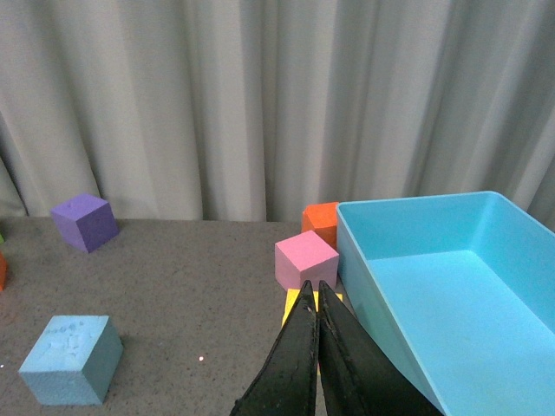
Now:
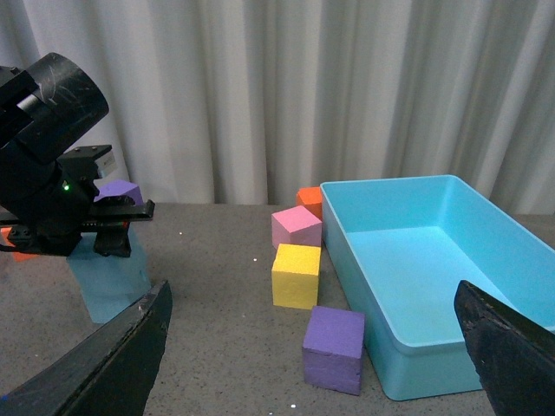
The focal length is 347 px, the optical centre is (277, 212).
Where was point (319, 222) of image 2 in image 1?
[335, 254]
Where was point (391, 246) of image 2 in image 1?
[420, 278]
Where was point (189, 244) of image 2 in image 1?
[172, 278]
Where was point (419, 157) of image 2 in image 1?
[444, 165]
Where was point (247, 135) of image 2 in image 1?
[242, 140]
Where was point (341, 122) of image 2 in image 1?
[354, 124]
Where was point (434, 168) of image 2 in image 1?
[466, 179]
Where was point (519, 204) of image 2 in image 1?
out of view
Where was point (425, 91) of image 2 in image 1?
[456, 87]
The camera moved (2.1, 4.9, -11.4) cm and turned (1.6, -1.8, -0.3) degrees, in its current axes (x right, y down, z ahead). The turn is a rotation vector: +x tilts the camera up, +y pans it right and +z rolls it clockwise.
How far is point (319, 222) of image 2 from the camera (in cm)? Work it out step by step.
Match in image 1: (335, 254)
Lens distortion: small
Without the rotation = (335, 254) rotated by (-1.6, 1.8, 0.3) degrees = (346, 264)
Parallax in y = 264 - 222 = 42 px
Pixels from centre = 264 - 212 = 52 px
Depth = (focal length * move down - pixels from centre * move ahead) / parallax = (347 * 4.9 - 52 * (-11.4)) / 42 = (1700.3 - (-592.8)) / 42 = 2293.1 / 42 = 54.6 cm
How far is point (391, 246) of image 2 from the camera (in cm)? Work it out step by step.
Match in image 1: (420, 278)
Lens distortion: small
Without the rotation = (420, 278) rotated by (-1.6, 1.8, 0.3) degrees = (433, 290)
Parallax in y = 290 - 246 = 44 px
Pixels from centre = 290 - 212 = 78 px
Depth = (focal length * move down - pixels from centre * move ahead) / parallax = (347 * 4.9 - 78 * (-11.4)) / 44 = (1700.3 - (-889.2)) / 44 = 2589.5 / 44 = 58.9 cm
